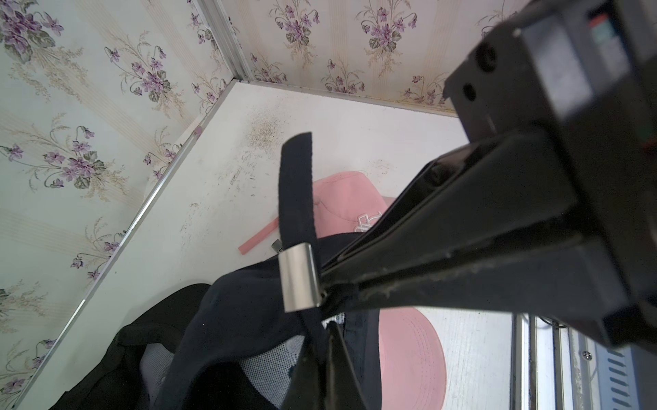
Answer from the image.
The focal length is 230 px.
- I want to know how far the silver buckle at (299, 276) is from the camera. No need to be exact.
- 0.08 meters.
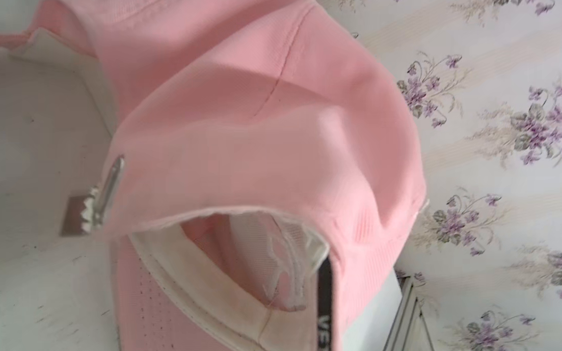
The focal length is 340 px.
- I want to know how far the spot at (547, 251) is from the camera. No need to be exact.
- 0.53 meters.
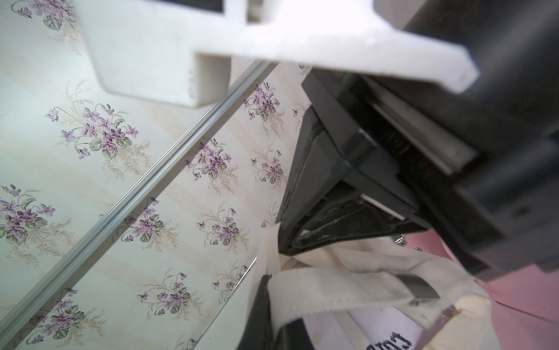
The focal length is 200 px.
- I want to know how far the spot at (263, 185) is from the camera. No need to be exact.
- 0.66 meters.
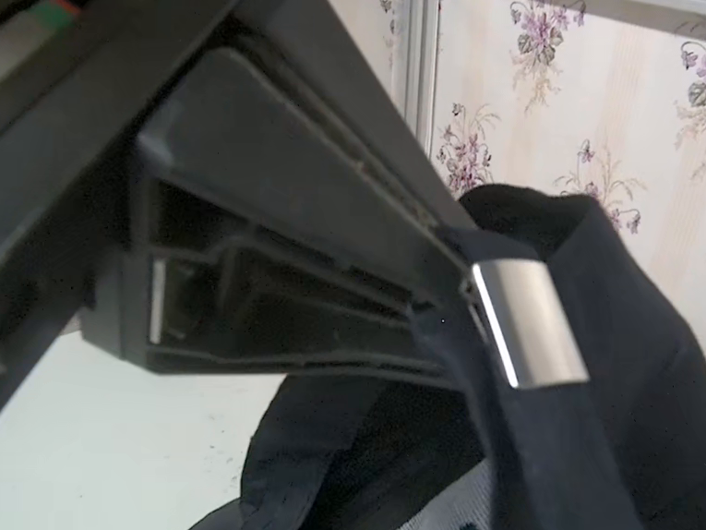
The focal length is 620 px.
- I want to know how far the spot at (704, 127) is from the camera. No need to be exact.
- 0.58 meters.
